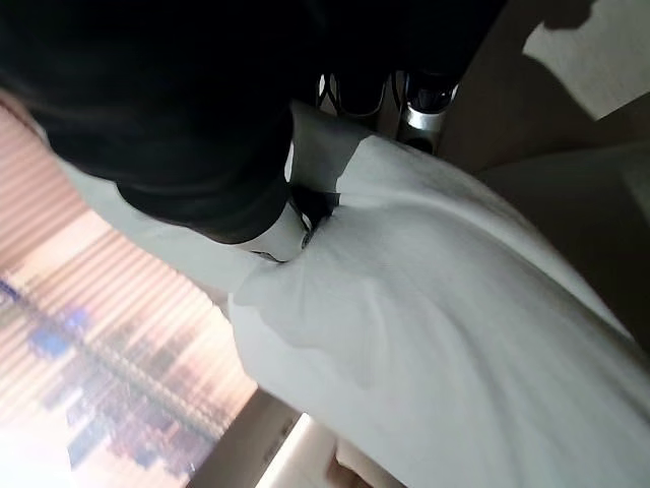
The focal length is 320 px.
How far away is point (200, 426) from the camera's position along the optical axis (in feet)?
3.793

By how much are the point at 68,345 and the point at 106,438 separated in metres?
0.319

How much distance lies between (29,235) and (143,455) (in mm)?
807

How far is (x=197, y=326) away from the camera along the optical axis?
1.266 m

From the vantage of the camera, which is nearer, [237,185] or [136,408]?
[237,185]

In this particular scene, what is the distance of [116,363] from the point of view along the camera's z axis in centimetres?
108.9

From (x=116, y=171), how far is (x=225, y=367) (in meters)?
1.313

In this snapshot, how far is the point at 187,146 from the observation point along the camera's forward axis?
0.063 m

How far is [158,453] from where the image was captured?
1.069m

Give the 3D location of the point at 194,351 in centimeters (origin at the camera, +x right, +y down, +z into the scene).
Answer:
(-43.8, 34.9, 122.9)

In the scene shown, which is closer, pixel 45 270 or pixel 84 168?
pixel 84 168

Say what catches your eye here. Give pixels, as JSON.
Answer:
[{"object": "duvet cloth", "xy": [427, 296]}]

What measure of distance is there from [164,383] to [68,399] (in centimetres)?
27.3

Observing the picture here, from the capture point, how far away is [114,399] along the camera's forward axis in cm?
105.7

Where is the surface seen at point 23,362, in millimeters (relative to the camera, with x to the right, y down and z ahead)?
(-859, 309, 966)

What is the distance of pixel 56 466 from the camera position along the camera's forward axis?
3.068 ft

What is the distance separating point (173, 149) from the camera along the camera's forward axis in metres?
0.063
